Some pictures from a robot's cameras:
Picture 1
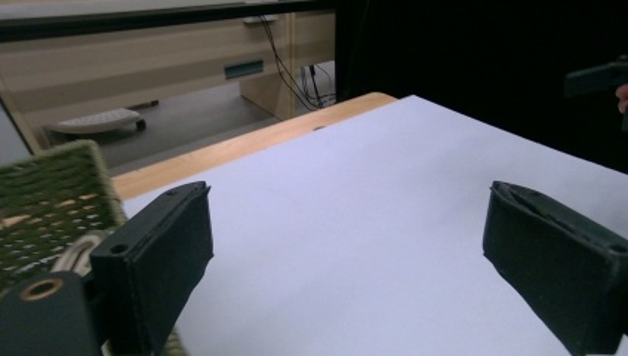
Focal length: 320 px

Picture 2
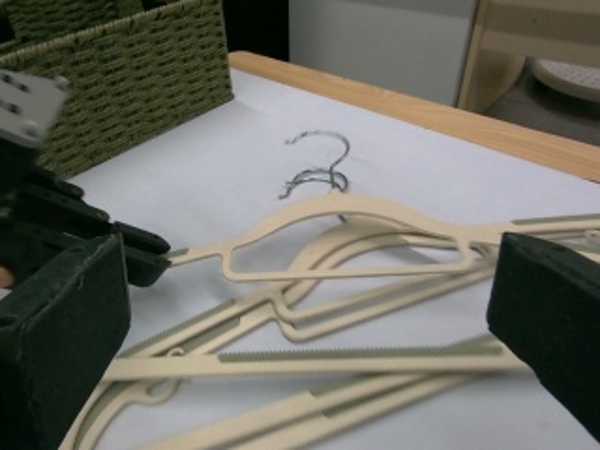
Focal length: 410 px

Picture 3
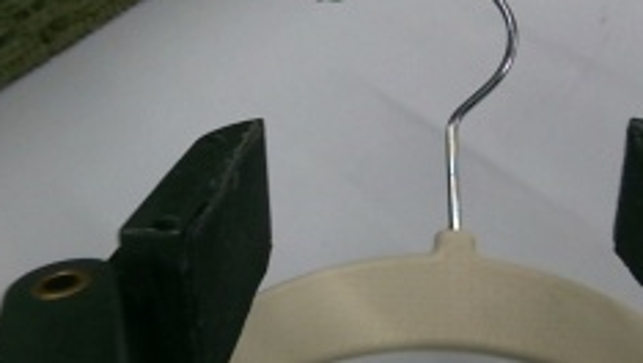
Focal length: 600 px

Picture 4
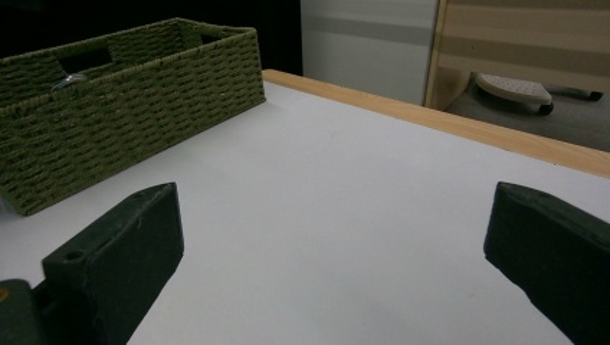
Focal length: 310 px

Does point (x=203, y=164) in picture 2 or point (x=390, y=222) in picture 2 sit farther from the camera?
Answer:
Point (x=203, y=164) in picture 2
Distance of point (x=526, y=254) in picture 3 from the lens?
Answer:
17.5 cm
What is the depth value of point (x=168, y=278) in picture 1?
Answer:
7.2 cm
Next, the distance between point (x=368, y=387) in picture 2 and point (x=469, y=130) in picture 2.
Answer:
32.8 cm
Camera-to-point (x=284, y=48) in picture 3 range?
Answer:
24.7 cm
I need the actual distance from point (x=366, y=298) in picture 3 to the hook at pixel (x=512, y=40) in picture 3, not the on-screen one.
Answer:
14.5 cm
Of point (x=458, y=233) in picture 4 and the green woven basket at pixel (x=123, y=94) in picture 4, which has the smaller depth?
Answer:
Point (x=458, y=233) in picture 4
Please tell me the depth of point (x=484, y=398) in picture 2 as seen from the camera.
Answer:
21.4 cm
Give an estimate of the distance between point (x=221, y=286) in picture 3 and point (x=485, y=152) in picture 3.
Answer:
13.7 cm
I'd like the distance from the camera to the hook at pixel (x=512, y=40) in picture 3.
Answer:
21.6 cm
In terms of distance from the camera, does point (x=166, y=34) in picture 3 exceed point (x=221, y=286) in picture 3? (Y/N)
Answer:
Y
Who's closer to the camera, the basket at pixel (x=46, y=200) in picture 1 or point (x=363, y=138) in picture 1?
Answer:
The basket at pixel (x=46, y=200) in picture 1
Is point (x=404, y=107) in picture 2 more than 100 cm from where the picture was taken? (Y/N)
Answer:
N
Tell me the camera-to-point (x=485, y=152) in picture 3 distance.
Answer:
19.8 cm
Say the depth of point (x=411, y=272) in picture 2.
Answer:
26.6 cm
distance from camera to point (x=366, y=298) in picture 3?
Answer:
10.9 cm
